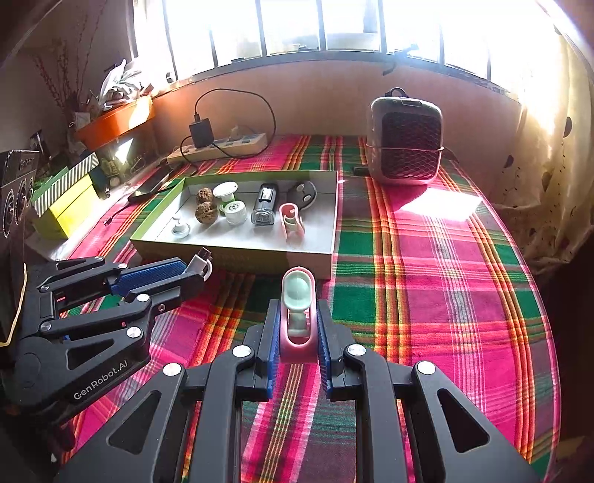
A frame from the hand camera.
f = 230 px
Edge to edge, the pink clip near (300, 337) spans 17 mm.
The box near (250, 249) is at a depth of 194 mm.
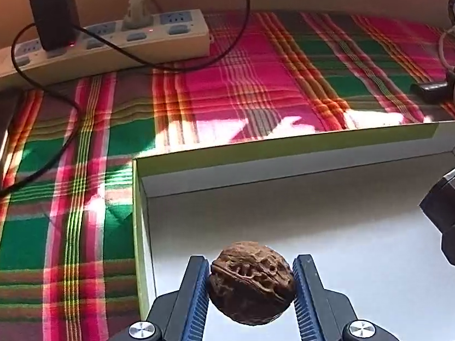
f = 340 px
The shallow white box near (332, 196) is at a depth of 205 mm.
